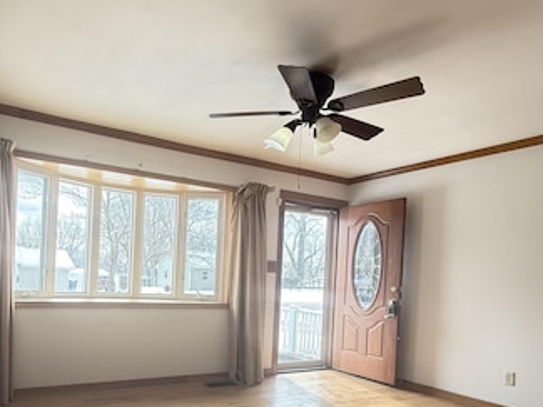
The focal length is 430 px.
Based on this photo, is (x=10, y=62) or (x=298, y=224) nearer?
(x=10, y=62)

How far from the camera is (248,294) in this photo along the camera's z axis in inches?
178

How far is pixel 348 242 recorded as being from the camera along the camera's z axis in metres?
5.55

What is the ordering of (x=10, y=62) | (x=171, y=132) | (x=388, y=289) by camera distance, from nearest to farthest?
(x=10, y=62), (x=171, y=132), (x=388, y=289)

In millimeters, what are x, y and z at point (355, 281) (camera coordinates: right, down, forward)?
(960, 983, 5381)

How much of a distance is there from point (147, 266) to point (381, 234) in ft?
8.76

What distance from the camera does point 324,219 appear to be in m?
5.93

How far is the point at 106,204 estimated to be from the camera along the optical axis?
415 centimetres

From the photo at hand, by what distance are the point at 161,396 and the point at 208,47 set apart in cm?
288

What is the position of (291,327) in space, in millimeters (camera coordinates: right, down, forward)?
(258, 1805, 6062)

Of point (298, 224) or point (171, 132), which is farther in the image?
point (298, 224)

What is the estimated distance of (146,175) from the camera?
422 cm

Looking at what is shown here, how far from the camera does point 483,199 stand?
4.69m

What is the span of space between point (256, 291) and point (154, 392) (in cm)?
154

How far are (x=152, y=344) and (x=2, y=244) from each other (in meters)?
1.73

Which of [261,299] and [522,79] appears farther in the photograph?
[261,299]

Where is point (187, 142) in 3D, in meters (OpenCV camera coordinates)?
(-0.88, -0.59, 4.42)

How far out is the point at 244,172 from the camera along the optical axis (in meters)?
4.97

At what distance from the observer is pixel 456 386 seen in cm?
448

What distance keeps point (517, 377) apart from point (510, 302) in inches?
26.6

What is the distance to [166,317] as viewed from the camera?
13.5 ft

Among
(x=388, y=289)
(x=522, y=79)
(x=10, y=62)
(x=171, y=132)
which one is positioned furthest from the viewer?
(x=388, y=289)

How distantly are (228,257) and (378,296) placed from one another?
1774mm
